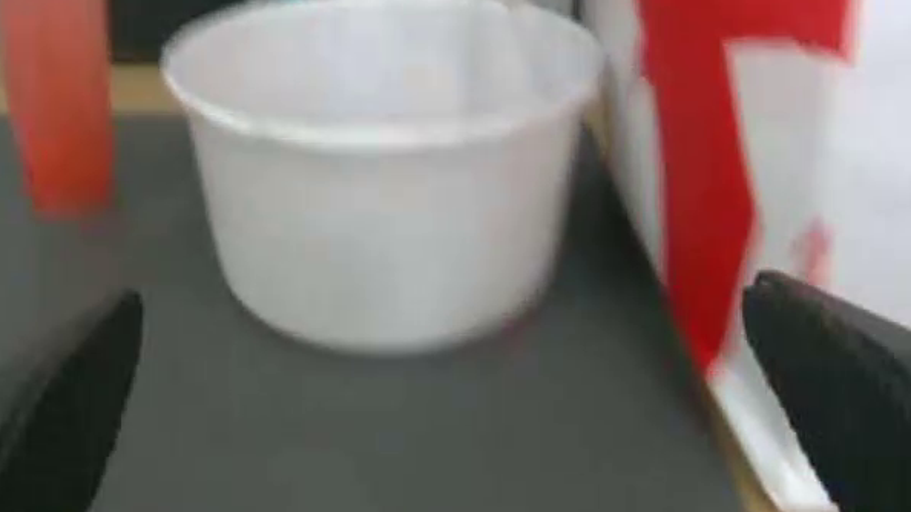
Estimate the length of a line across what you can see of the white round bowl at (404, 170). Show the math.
Real size ≈ 18.2 cm
Endpoints: (198, 170), (572, 170)
Apparent size = 572 − 198 = 374 px
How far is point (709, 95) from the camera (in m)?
0.28
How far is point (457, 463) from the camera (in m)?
0.30
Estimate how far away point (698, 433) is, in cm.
31.5
